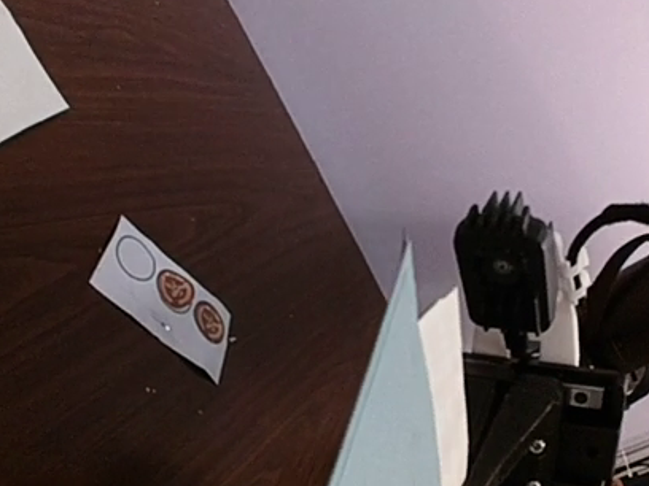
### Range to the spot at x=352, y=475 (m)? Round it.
0.07 m

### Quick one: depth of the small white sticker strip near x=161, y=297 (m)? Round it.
0.34 m

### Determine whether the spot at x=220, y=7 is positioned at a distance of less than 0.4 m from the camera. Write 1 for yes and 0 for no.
0

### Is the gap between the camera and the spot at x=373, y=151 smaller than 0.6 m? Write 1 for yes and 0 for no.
0

